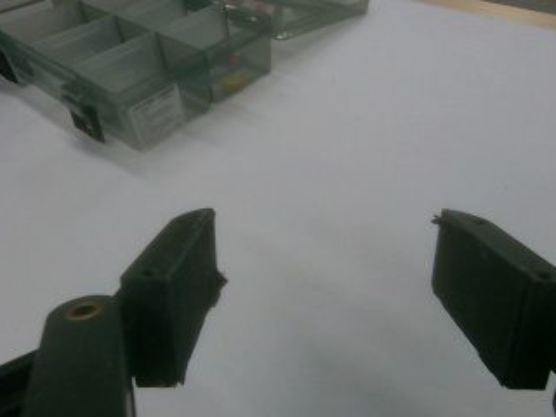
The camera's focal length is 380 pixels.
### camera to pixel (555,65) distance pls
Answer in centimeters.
I'd estimate 28.7 cm.

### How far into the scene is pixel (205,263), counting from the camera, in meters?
Close to 0.091 m.

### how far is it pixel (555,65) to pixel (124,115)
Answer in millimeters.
Around 318 mm.

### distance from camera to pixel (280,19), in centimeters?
Around 34.0 cm.

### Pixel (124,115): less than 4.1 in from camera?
no

